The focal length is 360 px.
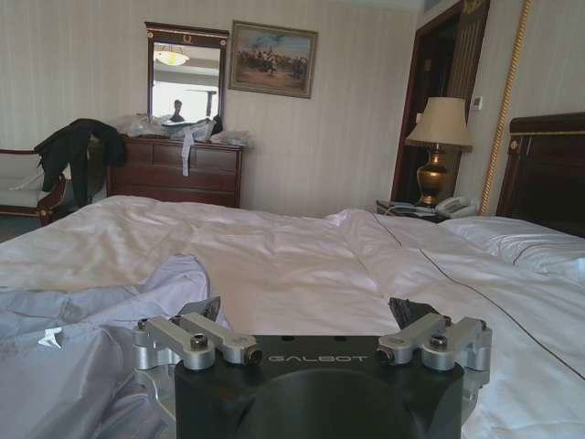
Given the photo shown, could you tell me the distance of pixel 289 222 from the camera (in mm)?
1644

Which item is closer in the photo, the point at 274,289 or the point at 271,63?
the point at 274,289

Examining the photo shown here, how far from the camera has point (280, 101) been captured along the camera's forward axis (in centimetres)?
354.7

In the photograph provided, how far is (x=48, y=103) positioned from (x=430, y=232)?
3.633m

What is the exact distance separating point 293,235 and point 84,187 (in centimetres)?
216.3

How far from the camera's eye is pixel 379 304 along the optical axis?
818mm

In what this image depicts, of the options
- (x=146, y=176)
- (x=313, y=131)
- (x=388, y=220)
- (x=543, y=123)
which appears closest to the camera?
(x=388, y=220)

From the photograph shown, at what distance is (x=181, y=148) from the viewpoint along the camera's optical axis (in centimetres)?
309.3

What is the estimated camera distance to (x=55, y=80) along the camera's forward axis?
333.1 cm

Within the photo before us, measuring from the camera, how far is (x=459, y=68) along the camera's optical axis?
2633 mm

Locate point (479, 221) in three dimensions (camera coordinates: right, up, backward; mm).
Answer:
(895, -1, -1669)

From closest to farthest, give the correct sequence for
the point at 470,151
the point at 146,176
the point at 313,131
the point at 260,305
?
the point at 260,305 < the point at 470,151 < the point at 146,176 < the point at 313,131

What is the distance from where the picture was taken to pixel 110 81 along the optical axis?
3369 mm

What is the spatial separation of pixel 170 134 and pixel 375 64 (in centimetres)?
209.1

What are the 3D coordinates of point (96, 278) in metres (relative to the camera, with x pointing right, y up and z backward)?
(-0.432, -0.128, -0.801)

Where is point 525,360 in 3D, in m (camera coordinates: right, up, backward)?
(0.370, -0.218, -0.554)

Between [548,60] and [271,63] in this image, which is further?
[271,63]

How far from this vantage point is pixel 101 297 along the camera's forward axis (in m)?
0.612

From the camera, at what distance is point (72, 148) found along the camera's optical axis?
2.698 metres

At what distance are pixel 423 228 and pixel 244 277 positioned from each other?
2.926 feet

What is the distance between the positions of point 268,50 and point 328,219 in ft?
7.600

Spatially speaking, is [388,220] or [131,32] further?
[131,32]

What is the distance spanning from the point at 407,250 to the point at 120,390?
2.805 ft
